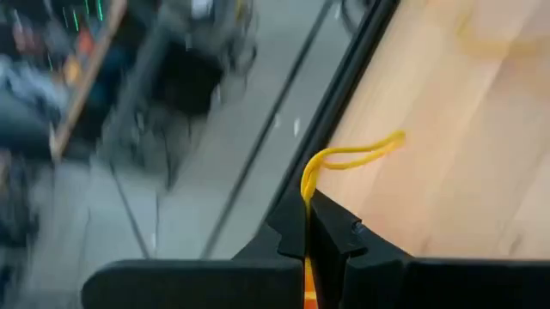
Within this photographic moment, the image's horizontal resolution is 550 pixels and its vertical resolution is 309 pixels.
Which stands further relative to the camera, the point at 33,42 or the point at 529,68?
the point at 33,42

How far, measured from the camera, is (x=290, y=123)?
5.234 feet

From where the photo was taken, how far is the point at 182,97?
7.526ft

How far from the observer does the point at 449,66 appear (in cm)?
22.9

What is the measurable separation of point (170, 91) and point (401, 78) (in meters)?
2.28

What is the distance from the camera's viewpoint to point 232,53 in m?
2.40

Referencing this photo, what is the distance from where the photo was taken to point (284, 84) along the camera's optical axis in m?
1.75

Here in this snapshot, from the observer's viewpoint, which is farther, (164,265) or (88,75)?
(88,75)

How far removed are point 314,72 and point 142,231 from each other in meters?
1.98

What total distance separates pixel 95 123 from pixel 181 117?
0.67 metres

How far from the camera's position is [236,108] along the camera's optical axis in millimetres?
2058

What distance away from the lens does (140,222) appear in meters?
2.51

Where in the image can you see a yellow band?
[344, 160]

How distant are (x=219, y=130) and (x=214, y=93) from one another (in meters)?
0.41

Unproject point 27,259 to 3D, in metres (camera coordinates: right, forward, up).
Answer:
(-3.692, 4.085, -1.518)

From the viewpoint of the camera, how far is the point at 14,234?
3746 millimetres

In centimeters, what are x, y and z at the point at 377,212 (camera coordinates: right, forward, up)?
(8.4, 23.2, -4.6)

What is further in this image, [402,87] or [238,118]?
[238,118]
